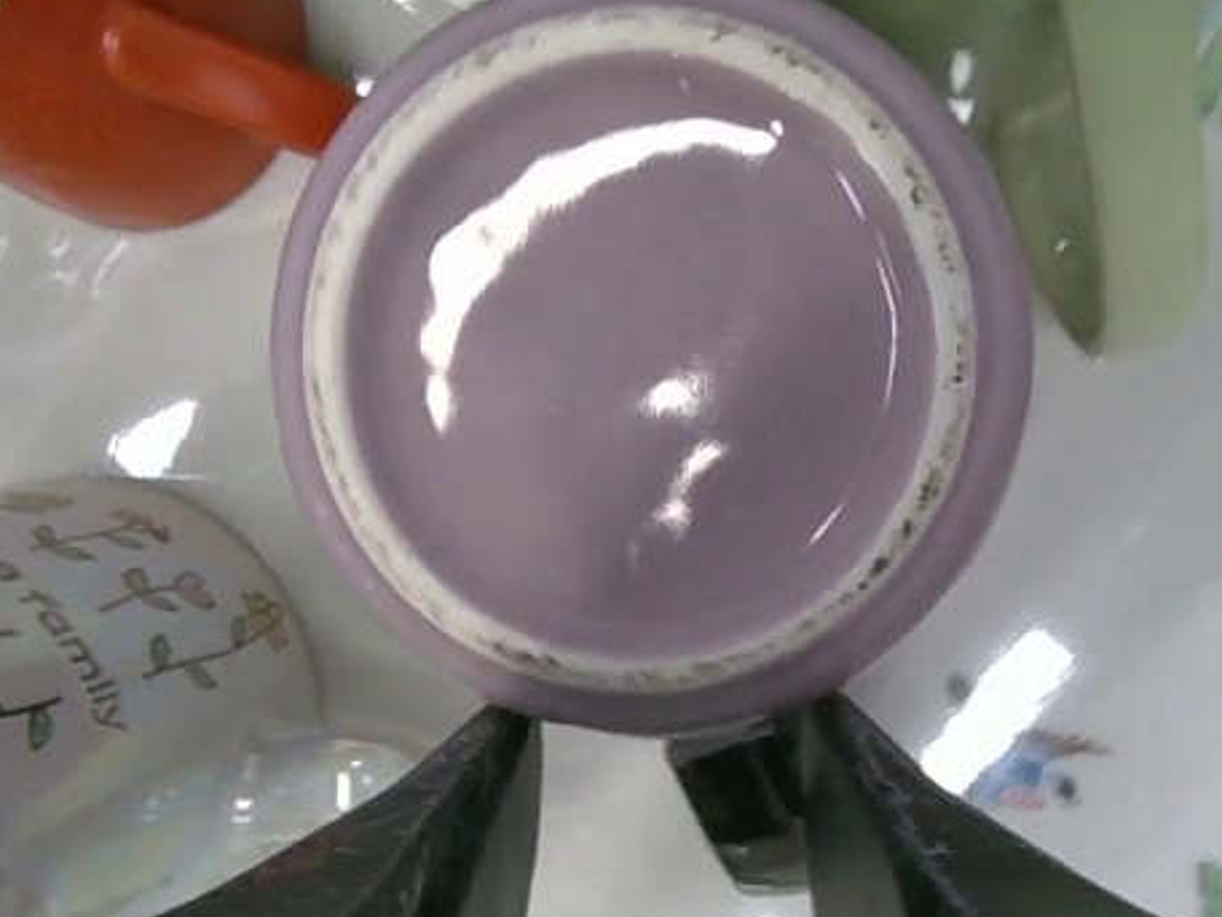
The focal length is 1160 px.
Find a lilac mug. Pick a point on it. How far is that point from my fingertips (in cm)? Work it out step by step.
Where the fingertips would meet: pixel (669, 715), depth ≈ 14.9 cm
Lilac mug: pixel (655, 290), depth ≈ 11.9 cm
Forward = object depth - fingertip depth = 11.9 - 14.9 = -3.0 cm
Right of the fingertips ≈ -0.1 cm
Down from the fingertips ≈ -4.8 cm
Straight-line distance = sqrt(forward^2 + right^2 + down^2) = sqrt((-3.0)^2 + (-0.1)^2 + (-4.8)^2) = 5.7 cm
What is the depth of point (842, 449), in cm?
11.8
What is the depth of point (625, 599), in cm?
12.2
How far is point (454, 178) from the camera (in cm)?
12.0
